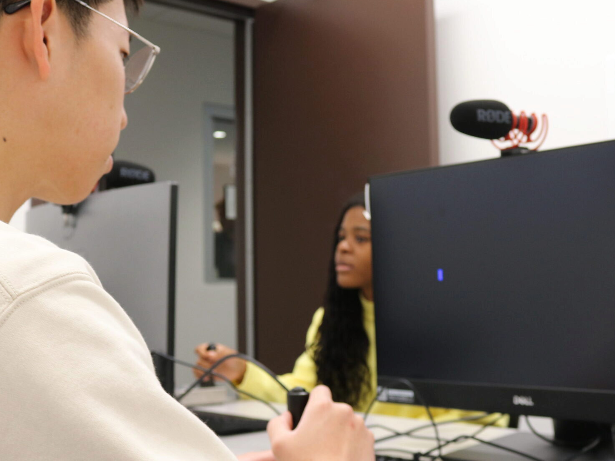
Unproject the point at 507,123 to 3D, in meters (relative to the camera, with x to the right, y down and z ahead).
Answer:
(0.32, -0.17, 1.22)

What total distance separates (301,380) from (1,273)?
1.78 m

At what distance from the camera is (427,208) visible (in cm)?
125

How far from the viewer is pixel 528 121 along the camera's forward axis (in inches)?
49.3

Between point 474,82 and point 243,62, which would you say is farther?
point 243,62

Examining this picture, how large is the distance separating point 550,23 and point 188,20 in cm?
265

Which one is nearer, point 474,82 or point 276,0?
point 474,82

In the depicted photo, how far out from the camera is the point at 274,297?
11.5ft

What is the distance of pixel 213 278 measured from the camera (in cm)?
495

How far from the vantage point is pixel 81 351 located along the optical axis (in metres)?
0.50

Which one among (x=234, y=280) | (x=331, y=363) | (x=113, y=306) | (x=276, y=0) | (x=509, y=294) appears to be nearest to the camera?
(x=113, y=306)

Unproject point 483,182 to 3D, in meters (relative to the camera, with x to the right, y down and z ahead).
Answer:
(0.27, -0.07, 1.18)

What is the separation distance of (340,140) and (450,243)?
2032mm

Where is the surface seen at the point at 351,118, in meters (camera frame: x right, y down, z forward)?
(0.18, -0.46, 3.17)

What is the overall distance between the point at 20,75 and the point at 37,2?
63 millimetres

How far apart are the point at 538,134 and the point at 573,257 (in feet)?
5.47

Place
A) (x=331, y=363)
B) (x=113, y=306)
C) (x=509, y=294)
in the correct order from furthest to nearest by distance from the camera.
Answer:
(x=331, y=363) > (x=509, y=294) > (x=113, y=306)

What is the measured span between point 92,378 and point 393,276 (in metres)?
0.84

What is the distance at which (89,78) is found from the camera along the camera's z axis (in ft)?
2.38

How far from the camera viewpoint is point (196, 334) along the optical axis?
15.9ft

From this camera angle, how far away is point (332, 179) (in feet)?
10.6

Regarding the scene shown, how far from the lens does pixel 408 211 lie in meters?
1.28
